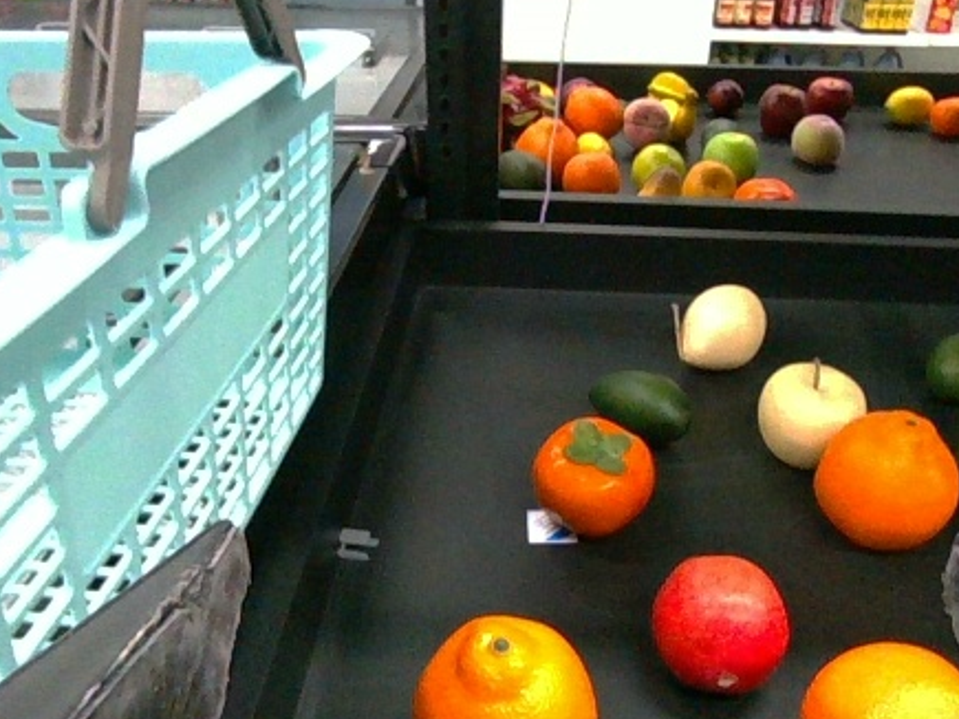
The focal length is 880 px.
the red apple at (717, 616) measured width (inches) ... 3.1
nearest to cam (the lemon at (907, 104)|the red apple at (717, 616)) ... red apple
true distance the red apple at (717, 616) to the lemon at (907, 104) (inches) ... 53.8
